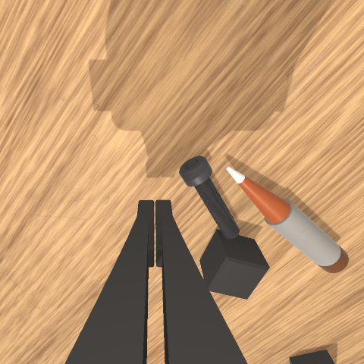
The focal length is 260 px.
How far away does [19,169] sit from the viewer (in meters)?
0.130

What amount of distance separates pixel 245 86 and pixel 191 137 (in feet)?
0.114

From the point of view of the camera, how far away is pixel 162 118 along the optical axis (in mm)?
126

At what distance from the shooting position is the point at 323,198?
0.158 m

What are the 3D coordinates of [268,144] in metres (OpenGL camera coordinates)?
(0.046, 0.020, -0.138)

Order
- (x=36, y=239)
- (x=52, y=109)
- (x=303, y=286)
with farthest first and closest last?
(x=303, y=286) → (x=36, y=239) → (x=52, y=109)

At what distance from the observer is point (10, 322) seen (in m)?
0.181

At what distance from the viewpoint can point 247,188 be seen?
0.135 metres

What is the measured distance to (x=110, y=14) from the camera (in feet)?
0.343

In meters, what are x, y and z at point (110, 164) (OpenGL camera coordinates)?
(-0.038, 0.010, -0.134)

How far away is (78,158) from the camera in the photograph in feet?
0.429

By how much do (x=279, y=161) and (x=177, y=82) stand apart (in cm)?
7.0

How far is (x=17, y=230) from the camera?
147 millimetres

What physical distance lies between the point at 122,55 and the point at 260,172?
92 mm

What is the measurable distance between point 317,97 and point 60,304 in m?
0.205

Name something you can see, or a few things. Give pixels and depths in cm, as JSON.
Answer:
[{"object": "block", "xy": [233, 266], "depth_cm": 13.9}, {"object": "marker", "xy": [294, 225], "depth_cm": 14.2}, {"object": "bolt", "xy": [209, 194], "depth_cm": 13.4}]

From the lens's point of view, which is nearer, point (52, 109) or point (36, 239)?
point (52, 109)

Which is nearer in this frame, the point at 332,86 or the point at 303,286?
the point at 332,86
